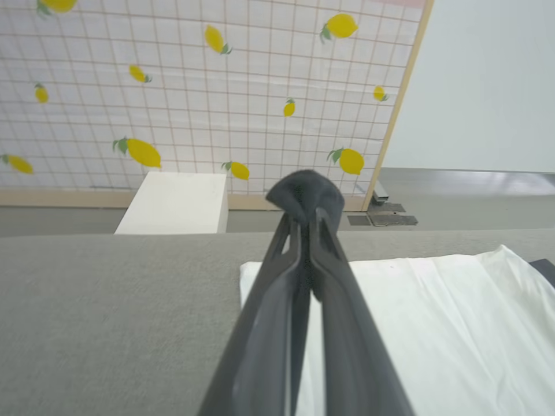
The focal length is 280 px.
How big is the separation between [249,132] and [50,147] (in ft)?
1.65

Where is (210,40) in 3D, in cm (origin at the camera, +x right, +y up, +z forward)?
(-14.1, 35.4, 59.1)

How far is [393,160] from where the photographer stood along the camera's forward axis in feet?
3.27

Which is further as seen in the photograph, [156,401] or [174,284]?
[174,284]

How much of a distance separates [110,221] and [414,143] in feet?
3.26

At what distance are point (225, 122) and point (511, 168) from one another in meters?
1.11

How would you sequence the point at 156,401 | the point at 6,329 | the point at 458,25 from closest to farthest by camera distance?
the point at 156,401 < the point at 6,329 < the point at 458,25

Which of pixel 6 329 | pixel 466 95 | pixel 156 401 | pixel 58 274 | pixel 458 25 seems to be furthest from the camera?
pixel 466 95

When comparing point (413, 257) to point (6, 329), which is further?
point (413, 257)

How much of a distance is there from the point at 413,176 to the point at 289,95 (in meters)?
0.67

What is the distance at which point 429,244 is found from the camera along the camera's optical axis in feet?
1.20

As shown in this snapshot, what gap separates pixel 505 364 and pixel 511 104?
38.81 inches

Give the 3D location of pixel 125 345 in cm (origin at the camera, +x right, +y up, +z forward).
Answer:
(-12.9, -11.7, 24.8)

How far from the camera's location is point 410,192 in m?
1.03

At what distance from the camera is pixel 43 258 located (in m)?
0.32

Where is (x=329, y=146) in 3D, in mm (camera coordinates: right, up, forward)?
(140, 169, 765)

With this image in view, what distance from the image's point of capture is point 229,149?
0.76 m

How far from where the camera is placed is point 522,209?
3.277 ft

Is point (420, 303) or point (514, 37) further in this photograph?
point (514, 37)

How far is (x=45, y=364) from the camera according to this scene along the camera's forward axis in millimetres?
233

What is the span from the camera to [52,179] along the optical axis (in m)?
0.79

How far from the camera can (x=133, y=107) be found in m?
0.68

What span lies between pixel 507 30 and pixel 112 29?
3.313 feet
